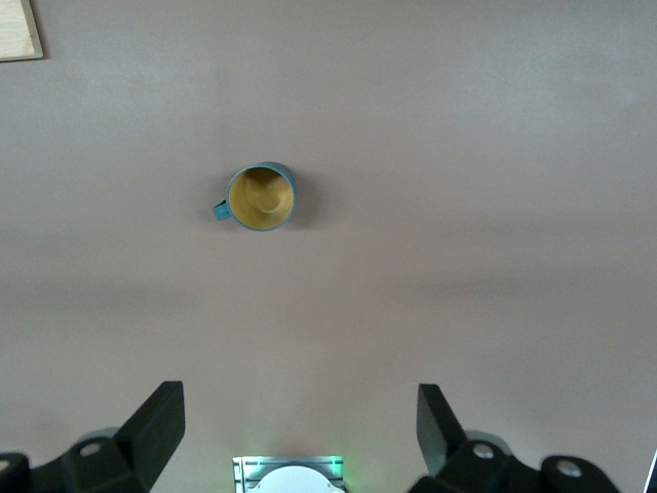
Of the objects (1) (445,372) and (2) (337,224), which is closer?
(2) (337,224)

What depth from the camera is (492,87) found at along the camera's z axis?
53.7cm

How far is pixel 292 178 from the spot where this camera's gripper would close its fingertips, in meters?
0.413

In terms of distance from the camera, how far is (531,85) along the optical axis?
1.762 ft

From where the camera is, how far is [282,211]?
1.889 ft

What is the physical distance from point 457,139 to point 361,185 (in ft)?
0.485

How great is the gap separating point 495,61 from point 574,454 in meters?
0.692

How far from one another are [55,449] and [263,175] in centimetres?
61.6

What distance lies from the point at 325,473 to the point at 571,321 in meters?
0.502

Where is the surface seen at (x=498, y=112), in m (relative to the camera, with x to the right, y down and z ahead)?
(0.231, -0.188, 0.546)

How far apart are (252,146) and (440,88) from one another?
0.270 metres

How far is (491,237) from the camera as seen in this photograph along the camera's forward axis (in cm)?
59.8

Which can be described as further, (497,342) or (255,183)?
(497,342)

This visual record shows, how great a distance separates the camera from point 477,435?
2.298 ft

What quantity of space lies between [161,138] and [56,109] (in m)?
0.143

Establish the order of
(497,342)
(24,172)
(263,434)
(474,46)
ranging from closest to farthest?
(474,46) < (24,172) < (497,342) < (263,434)

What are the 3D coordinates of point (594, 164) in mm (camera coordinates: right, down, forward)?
(381, -120, 569)

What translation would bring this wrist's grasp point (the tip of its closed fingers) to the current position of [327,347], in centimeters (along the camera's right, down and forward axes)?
(0.6, 10.2, 48.3)

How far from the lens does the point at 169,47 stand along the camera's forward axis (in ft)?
1.695

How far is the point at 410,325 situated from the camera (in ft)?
2.091

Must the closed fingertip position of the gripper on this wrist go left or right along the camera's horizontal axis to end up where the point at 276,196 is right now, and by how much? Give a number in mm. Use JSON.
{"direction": "left", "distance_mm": 68}

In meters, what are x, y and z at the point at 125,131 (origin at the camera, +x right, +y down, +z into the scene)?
(-0.284, -0.161, 0.546)

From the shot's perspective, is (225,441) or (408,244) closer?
(408,244)

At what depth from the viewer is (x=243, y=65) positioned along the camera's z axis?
524 mm

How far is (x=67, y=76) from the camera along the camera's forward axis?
0.524 m

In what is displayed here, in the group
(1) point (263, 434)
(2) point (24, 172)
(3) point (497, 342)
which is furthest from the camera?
(1) point (263, 434)

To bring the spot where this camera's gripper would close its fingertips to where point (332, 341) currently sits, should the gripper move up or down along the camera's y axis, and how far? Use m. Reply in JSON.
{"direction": "down", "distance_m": 0.091}
